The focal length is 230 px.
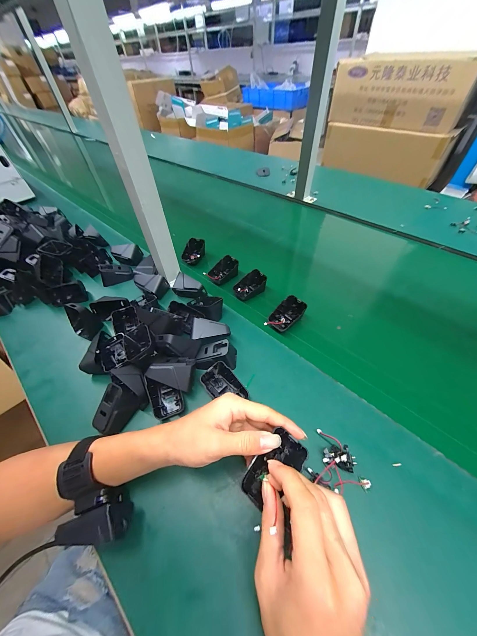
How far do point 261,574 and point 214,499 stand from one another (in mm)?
113

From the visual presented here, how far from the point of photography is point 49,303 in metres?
0.490

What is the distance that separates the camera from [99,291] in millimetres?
525

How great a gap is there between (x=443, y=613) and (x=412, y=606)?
27 millimetres

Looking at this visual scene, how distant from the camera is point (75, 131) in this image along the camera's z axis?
1224 millimetres

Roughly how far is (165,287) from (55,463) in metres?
0.357

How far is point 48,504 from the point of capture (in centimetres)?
23.9

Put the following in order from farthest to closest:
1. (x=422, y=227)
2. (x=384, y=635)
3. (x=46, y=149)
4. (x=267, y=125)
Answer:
(x=267, y=125), (x=46, y=149), (x=422, y=227), (x=384, y=635)

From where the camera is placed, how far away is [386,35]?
1.184 m

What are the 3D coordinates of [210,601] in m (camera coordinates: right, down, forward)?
(-0.027, 0.277, 0.225)

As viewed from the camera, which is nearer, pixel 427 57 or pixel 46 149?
pixel 427 57

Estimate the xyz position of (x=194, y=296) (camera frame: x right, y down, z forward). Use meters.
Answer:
(-0.095, -0.045, 0.492)

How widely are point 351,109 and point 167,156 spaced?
35.81 inches

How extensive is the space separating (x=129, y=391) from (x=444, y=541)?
1.333 ft

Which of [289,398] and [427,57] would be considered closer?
[289,398]

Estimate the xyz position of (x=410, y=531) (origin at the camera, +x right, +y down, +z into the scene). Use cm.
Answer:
(18.7, 23.3, 24.9)

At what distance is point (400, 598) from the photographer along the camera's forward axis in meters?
0.218

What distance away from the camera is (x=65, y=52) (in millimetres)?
1222

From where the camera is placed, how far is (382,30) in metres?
1.171

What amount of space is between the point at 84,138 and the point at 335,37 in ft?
4.437

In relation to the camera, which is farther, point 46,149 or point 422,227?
point 46,149

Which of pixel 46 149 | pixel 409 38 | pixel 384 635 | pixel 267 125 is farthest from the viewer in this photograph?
pixel 267 125

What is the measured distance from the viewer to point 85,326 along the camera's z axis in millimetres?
444
